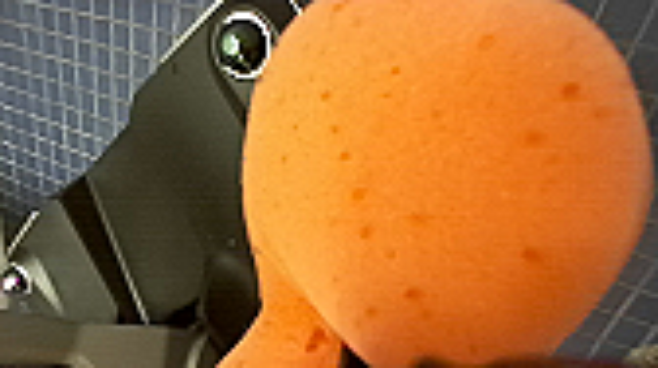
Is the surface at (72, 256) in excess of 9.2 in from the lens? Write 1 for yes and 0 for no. 1
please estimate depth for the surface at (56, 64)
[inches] 29.5
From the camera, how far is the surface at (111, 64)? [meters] 0.697
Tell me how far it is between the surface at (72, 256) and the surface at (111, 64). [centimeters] 42.0
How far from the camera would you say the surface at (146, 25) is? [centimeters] 62.8
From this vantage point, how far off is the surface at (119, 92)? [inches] 28.1
